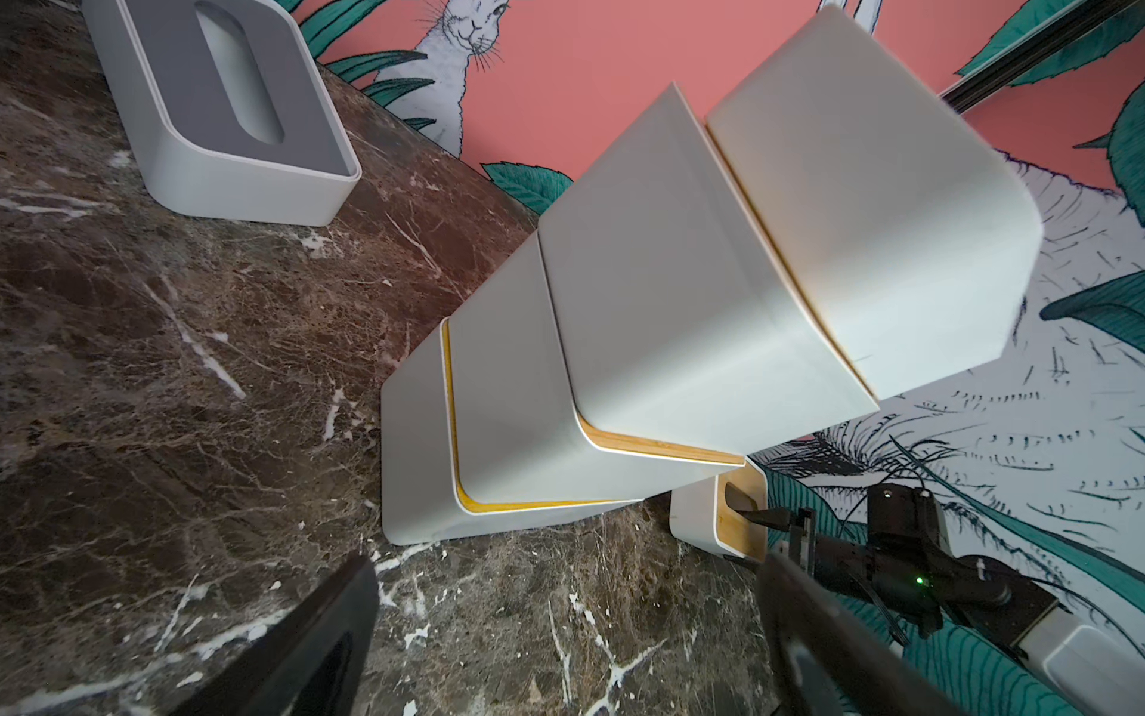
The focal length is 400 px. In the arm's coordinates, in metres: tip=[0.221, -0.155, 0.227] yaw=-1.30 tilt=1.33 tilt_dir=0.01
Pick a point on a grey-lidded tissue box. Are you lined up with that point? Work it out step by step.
Grey-lidded tissue box: at (236, 135)
Spot straight below the gripper: (253, 666)
Gap right in the image: about -0.148 m
Gap up in the image: about 0.253 m
Image right, in the arm's axes = (cos(yaw), sin(yaw)) = (cos(-1.30), sin(-1.30)) = (0.267, -0.964)
Image up, in the arm's axes = (-sin(yaw), cos(yaw)) = (0.964, 0.267)
Move = gap right * image right + gap up * image up = -0.148 * (0.267, -0.964) + 0.253 * (0.964, 0.267) = (0.204, 0.210) m
New position = tip + move = (0.221, -0.155) + (0.204, 0.210) = (0.425, 0.055) m
Distance to move = sqrt(0.204^2 + 0.210^2) = 0.293 m
Lined up (within 0.02 m)? 0.293 >= 0.02, so no
